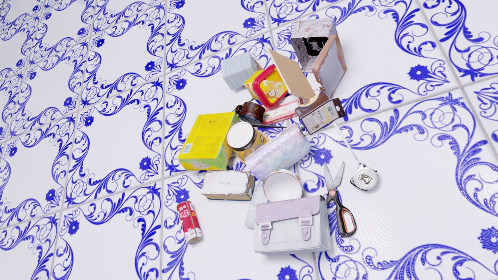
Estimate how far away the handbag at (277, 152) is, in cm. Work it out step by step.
Opposite edges: (251, 174), (305, 135)
Actual span ≈ 19.8 cm
Span in pixels = √((305 − 251)² + (174 − 135)²) = 67 px
Focal length ≈ 360 px
Depth = focal length × actual span / span in pixels = 360 × 19.8 / 67 = 106.4 cm
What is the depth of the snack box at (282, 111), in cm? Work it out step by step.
Opposite edges: (263, 115), (301, 103)
Actual span ≈ 13.5 cm
Span in pixels = √((301 − 263)² + (115 − 103)²) = 40 px
Depth = focal length × actual span / span in pixels = 360 × 13.5 / 40 = 121.5 cm
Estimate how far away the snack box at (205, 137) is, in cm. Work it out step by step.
Opposite edges: (236, 114), (185, 169)
Actual span ≈ 25.4 cm
Span in pixels = √((236 − 185)² + (169 − 114)²) = 75 px
Depth = focal length × actual span / span in pixels = 360 × 25.4 / 75 = 121.9 cm
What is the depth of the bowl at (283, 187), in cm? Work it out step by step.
Opposite edges: (263, 186), (302, 186)
Actual span ≈ 11.5 cm
Span in pixels = 302 − 263 = 39 px
Depth = focal length × actual span / span in pixels = 360 × 11.5 / 39 = 106.2 cm
